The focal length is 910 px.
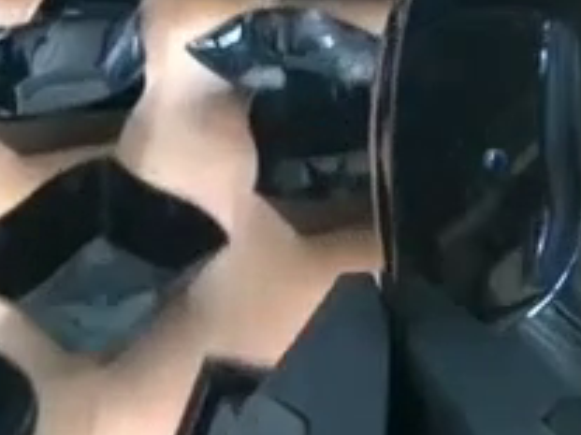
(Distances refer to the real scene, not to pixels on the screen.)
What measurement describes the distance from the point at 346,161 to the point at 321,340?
1.200ft

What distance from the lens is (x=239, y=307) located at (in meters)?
0.396

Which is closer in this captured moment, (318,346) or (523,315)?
(318,346)

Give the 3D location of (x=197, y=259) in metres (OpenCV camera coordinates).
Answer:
(-0.039, 0.018, 0.386)

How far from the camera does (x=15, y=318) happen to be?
389 millimetres

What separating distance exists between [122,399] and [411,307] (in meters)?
0.283

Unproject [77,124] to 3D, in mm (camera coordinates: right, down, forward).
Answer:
(-107, -46, 454)

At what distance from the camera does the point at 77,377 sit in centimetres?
36.8

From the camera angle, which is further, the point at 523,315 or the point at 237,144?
the point at 237,144

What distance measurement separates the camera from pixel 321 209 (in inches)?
16.19

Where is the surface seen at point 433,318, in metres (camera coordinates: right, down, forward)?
(0.014, 0.010, 0.092)

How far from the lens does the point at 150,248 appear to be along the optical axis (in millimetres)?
410

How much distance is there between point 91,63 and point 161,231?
11.5 centimetres

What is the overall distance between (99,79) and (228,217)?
99mm

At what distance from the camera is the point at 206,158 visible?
0.471m

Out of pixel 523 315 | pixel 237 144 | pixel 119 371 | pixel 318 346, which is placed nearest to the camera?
pixel 318 346

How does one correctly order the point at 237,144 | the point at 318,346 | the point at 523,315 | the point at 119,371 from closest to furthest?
the point at 318,346 < the point at 523,315 < the point at 119,371 < the point at 237,144

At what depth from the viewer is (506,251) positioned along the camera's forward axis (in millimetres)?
119

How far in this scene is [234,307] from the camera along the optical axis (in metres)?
0.396

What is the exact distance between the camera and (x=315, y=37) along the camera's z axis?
20.20 inches

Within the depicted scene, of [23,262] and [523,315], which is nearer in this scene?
[523,315]

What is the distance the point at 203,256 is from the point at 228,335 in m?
0.035

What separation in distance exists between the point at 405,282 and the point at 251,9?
500mm
